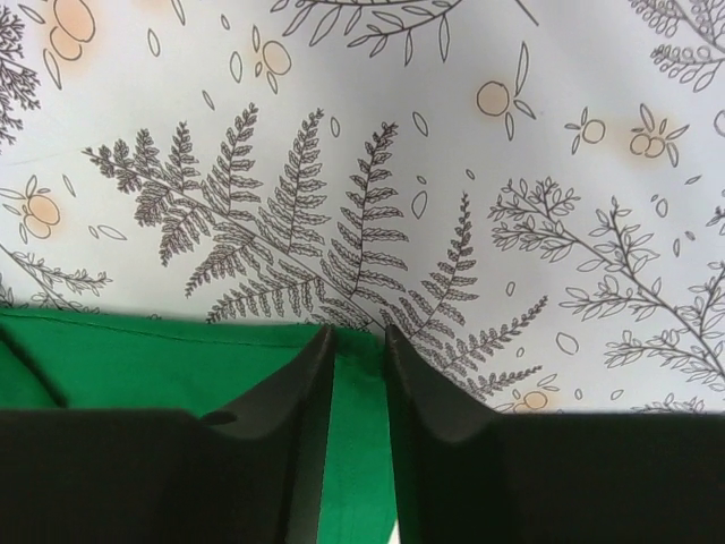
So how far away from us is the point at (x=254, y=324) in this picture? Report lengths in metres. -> 0.155
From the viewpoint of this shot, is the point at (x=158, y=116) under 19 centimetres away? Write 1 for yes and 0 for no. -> 1
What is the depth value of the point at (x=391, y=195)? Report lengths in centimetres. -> 12.7
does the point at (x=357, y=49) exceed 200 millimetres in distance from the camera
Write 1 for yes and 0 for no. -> 0
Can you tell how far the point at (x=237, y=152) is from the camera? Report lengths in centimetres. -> 12.5
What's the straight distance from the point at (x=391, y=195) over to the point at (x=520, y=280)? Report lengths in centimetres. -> 4.8
